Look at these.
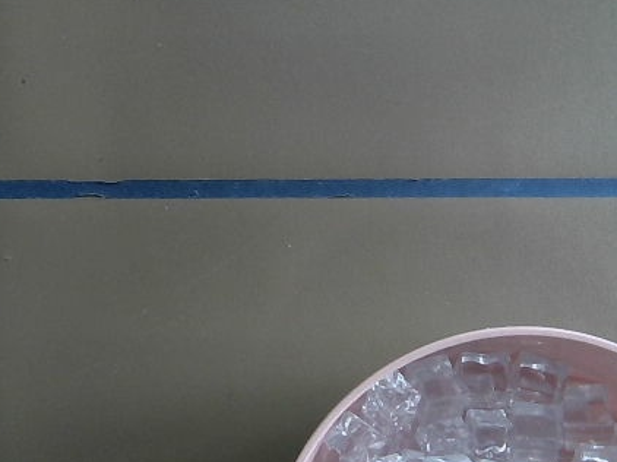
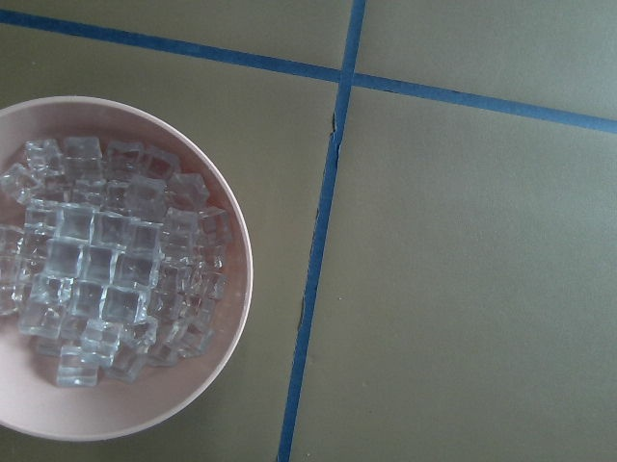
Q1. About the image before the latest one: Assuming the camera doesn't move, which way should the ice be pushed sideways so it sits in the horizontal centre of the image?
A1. left

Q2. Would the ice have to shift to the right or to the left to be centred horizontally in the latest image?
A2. right

